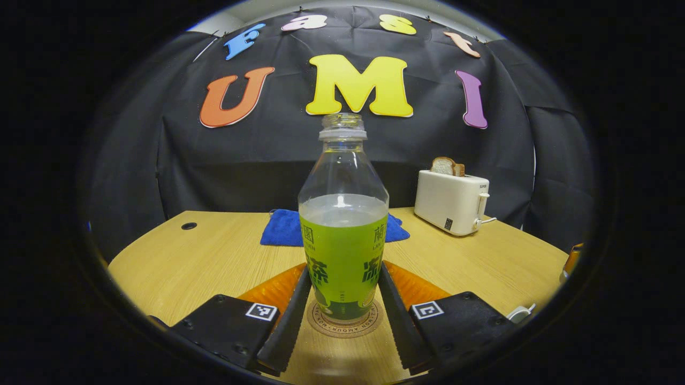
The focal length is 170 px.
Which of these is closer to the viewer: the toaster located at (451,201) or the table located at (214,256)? the table
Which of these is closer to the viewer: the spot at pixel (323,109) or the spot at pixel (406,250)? the spot at pixel (406,250)
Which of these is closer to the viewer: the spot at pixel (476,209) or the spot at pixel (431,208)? the spot at pixel (476,209)
